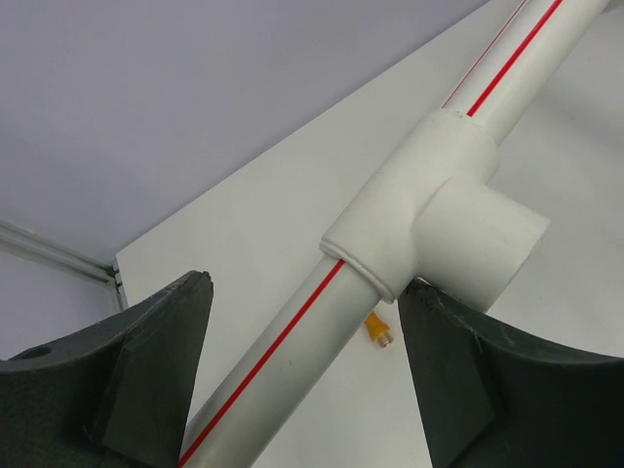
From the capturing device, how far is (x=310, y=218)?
1.950 ft

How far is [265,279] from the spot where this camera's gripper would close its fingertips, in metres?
0.434

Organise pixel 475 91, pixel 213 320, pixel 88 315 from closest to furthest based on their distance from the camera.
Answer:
pixel 475 91
pixel 213 320
pixel 88 315

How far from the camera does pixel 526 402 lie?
0.202ft

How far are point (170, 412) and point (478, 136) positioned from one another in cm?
12.3

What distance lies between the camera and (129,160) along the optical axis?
0.568 meters

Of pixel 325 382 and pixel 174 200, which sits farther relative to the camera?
pixel 174 200

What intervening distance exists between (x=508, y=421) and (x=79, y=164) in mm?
607

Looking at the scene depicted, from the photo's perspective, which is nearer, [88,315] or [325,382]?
[325,382]

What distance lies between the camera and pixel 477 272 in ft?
0.360

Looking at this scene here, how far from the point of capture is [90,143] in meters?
0.519

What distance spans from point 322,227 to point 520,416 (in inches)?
20.44

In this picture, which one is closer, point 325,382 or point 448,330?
point 448,330

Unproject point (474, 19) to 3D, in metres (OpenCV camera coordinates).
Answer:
(0.276, -0.372, 0.648)

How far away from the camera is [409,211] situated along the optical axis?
0.118 m

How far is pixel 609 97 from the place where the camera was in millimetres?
520

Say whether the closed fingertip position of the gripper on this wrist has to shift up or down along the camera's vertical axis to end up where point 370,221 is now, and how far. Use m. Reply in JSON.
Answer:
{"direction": "up", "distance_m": 0.023}

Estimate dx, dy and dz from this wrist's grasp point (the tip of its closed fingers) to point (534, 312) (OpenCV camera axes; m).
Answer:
(0.264, 0.071, 0.296)

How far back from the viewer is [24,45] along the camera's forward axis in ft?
1.325

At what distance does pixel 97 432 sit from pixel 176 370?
40 millimetres

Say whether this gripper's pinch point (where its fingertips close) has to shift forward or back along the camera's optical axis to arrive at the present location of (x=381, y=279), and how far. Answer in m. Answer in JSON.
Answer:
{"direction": "back", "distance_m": 0.033}

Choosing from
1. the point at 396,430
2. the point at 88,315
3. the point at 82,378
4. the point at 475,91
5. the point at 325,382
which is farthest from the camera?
the point at 88,315

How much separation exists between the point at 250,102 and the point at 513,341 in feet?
1.896

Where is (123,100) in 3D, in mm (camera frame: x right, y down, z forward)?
(-248, -177, 497)

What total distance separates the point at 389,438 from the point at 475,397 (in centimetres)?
41.6

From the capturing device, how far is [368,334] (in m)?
0.495

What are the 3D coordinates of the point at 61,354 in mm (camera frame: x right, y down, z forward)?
(-47, 22, 71)
